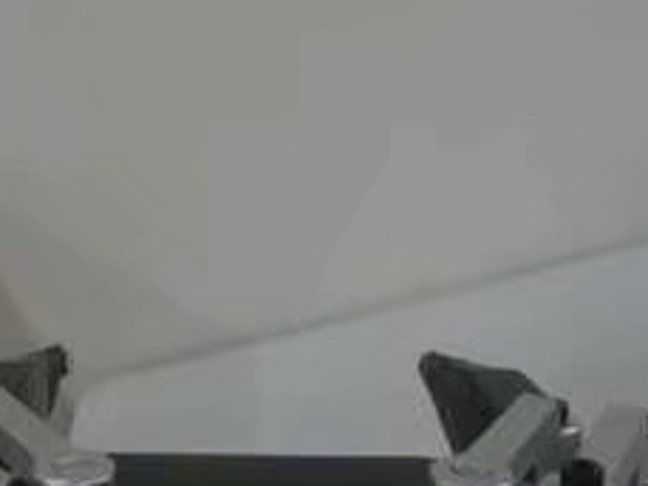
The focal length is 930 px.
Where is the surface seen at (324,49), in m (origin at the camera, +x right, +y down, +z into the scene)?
(-0.001, -0.145, 0.693)

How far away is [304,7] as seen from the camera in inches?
26.77

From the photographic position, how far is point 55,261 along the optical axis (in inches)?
29.08

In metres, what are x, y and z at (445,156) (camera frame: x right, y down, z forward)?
(0.092, -0.068, 0.732)

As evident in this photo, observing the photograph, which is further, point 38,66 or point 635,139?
point 635,139

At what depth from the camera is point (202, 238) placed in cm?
74.1

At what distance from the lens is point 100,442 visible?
68.8 centimetres

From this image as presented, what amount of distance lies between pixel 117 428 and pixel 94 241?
146 mm

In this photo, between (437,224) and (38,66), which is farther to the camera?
(437,224)

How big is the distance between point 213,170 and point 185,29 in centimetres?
11.2

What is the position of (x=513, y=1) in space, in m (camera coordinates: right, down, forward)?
(0.138, -0.179, 0.693)

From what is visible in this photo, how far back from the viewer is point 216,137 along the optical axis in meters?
0.711

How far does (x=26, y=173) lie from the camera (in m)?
0.710

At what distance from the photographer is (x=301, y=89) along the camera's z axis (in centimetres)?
70.3

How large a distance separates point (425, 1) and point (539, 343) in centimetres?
25.6

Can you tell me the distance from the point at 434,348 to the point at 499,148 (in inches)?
6.38

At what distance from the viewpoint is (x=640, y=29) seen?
71.0 cm

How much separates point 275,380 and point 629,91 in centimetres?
34.4

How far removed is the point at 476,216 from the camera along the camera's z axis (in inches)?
29.58

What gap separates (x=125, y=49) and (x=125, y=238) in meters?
0.153
